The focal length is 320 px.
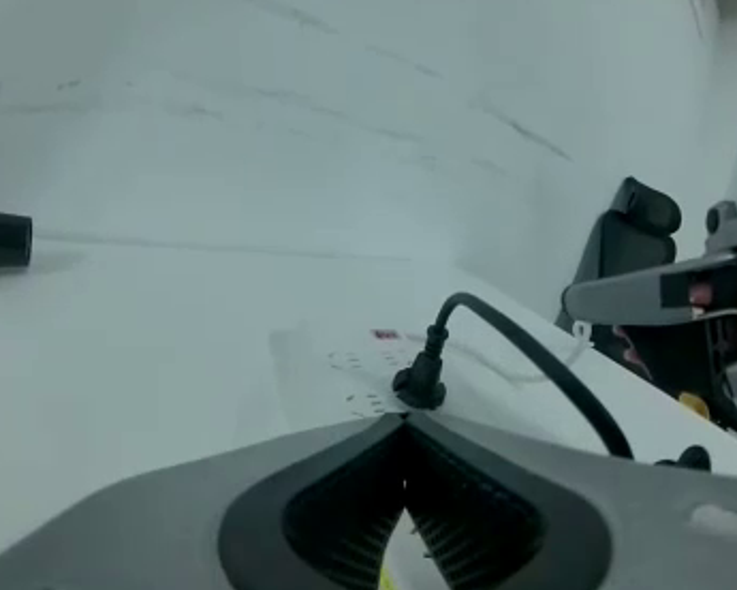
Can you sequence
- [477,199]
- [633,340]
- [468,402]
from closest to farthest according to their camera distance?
1. [633,340]
2. [468,402]
3. [477,199]

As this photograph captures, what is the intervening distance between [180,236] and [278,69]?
0.780 ft

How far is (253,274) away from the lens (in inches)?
14.62

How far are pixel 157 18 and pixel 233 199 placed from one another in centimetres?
23.1

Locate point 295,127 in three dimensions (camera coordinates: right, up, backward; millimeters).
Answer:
(-97, 212, -378)

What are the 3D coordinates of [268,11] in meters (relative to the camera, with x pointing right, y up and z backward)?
(-0.128, 0.323, -0.289)

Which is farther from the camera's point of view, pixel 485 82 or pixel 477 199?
pixel 477 199

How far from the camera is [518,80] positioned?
48.9cm

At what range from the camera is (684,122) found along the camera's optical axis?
965 millimetres

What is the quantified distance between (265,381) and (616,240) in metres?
1.150

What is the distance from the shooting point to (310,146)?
1.310 feet

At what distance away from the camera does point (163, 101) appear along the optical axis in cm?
29.5

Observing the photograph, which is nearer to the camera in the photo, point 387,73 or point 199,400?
point 199,400

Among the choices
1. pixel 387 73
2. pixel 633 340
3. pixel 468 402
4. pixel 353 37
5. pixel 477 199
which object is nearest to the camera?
pixel 633 340

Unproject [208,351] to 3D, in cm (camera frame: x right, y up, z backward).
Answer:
(-12.3, -4.5, -24.0)

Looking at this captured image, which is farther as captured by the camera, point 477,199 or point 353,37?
point 477,199

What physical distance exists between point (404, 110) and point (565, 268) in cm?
77.0

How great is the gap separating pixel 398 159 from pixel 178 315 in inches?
14.57

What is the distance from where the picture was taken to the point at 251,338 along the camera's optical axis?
269 mm

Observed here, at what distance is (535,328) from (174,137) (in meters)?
0.527

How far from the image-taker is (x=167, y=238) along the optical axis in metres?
0.372

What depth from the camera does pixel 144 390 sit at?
0.189m

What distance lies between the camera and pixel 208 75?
0.302 metres
